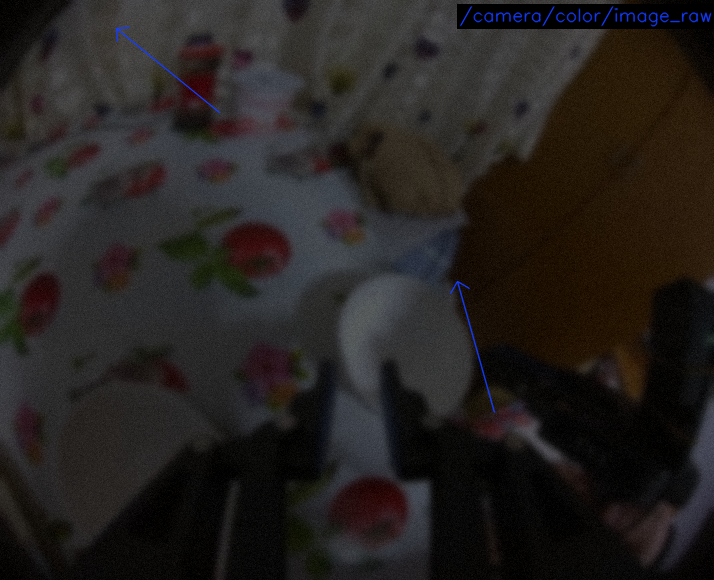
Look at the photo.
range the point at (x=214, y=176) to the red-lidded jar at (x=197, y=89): 14.7 centimetres
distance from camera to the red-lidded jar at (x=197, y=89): 24.1 centimetres
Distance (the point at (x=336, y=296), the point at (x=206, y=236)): 14.0 centimetres
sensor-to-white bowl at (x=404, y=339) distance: 22.0 centimetres
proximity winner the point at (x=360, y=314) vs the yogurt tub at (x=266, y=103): The point at (x=360, y=314)
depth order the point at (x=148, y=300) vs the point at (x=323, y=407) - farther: The point at (x=148, y=300)
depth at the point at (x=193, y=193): 24.9 centimetres
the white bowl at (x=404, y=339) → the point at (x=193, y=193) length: 26.6 centimetres
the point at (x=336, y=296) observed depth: 25.3 centimetres
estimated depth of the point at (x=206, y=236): 23.1 centimetres
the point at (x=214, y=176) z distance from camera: 27.2 centimetres
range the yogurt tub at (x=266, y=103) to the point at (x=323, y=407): 39.5 centimetres
